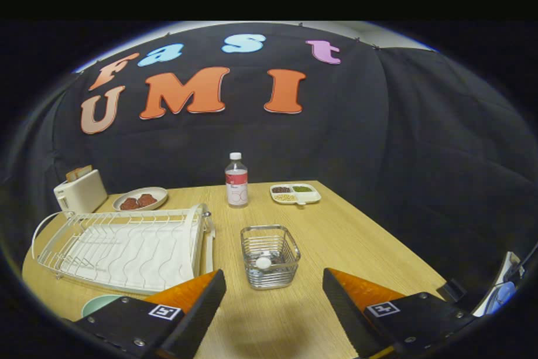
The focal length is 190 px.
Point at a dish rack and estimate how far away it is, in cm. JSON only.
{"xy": [122, 246], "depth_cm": 32.9}
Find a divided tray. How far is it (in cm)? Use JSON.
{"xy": [295, 193], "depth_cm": 60.6}
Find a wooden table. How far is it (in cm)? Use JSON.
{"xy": [384, 246], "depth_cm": 36.0}
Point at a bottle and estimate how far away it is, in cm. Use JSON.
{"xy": [236, 180], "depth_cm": 48.3}
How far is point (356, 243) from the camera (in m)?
0.377
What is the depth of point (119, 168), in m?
0.643
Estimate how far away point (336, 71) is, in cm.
56.9
